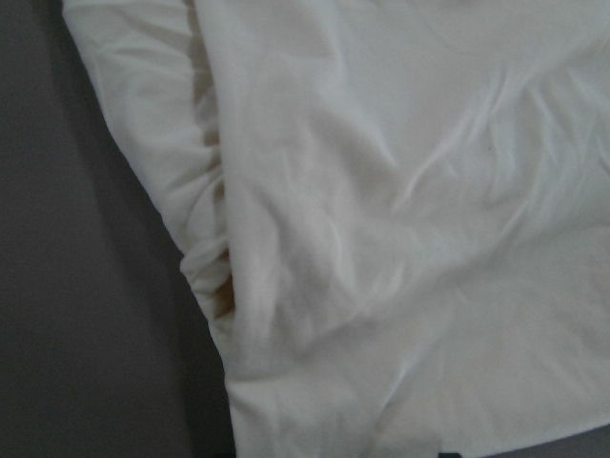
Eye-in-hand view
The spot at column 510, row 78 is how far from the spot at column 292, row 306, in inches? 5 inches
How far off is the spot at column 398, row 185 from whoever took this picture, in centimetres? 16 centimetres
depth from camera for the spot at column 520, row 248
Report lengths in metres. 0.19 metres
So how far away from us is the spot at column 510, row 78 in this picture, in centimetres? 19 centimetres
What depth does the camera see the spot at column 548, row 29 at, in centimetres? 20 centimetres
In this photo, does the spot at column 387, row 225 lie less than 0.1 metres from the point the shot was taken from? No
